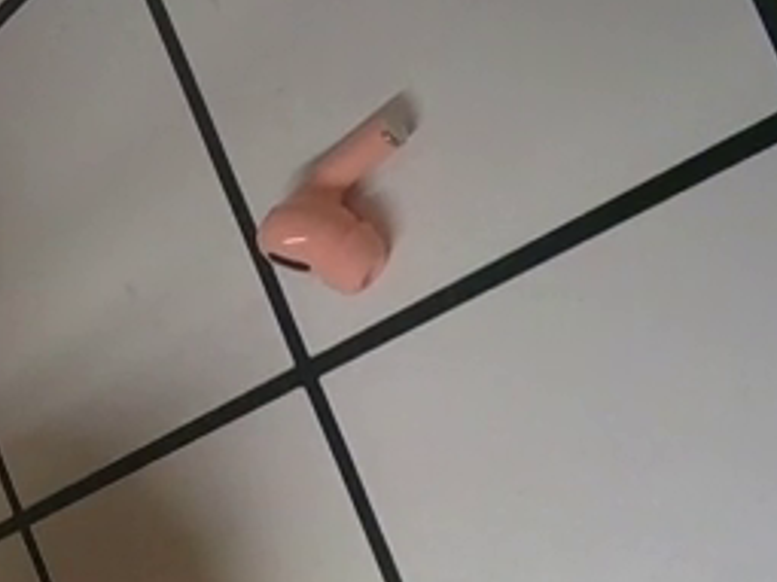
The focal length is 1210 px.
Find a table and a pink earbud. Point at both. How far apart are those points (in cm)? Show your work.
Table: pixel (690, 467), depth ~ 18.5 cm
Pink earbud: pixel (330, 223), depth ~ 20.5 cm
Gap in the image plane ~ 6.8 cm
Depth gap = 20.5 - 18.5 = 2.0 cm
Straight-line distance = sqrt(gap in the image plane**2 + depth gap**2) = sqrt(6.8**2 + 2.0**2) = 7.1 cm
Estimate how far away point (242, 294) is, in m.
0.234
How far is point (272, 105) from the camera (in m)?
0.220
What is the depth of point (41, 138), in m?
0.260
